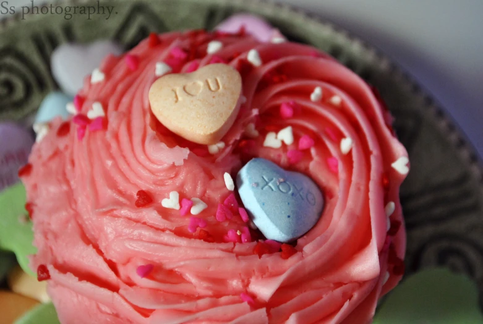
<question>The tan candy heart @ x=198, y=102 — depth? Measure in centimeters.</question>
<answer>Approximately 12.9 centimeters</answer>
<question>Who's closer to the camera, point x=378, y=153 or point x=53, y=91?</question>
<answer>Point x=378, y=153</answer>
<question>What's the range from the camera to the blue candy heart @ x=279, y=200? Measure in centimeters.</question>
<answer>Approximately 12.6 centimeters</answer>
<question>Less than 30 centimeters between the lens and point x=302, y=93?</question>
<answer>Yes</answer>
